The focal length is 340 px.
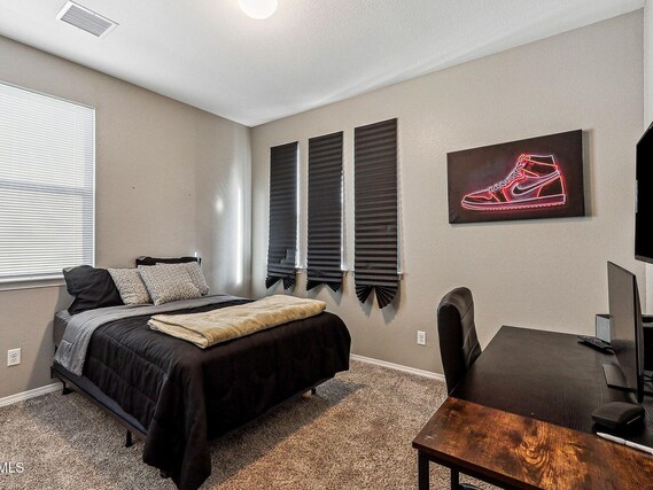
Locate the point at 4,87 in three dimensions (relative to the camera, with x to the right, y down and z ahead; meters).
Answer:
(-2.49, -1.21, 2.49)

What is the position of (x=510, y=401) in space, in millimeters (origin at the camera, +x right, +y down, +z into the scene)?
(588, 502, 1120)

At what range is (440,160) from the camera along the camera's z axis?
10.2 feet

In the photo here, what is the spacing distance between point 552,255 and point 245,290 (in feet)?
11.1

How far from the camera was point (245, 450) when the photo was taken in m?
1.98

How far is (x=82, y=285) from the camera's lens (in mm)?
2638

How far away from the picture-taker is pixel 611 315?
1.51 meters

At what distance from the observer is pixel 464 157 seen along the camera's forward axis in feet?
9.71

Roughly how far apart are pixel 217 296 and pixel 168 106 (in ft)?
6.99

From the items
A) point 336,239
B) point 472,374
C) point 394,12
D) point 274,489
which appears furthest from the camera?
point 336,239

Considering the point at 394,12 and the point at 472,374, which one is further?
the point at 394,12

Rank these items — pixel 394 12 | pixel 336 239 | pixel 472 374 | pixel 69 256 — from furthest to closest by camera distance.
pixel 336 239
pixel 69 256
pixel 394 12
pixel 472 374

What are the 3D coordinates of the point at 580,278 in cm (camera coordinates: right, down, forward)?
(183, 24, 254)

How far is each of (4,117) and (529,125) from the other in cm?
406

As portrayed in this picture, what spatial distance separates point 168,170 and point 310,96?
5.66ft

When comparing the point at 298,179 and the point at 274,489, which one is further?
the point at 298,179

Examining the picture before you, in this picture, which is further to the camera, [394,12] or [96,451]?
[394,12]

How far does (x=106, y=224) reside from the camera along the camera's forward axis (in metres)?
3.06

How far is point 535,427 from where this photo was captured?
97 centimetres

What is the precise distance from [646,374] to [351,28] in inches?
102

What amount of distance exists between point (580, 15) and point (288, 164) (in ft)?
9.39

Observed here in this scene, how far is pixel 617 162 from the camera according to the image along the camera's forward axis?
7.95 feet

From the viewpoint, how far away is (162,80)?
3.21 meters
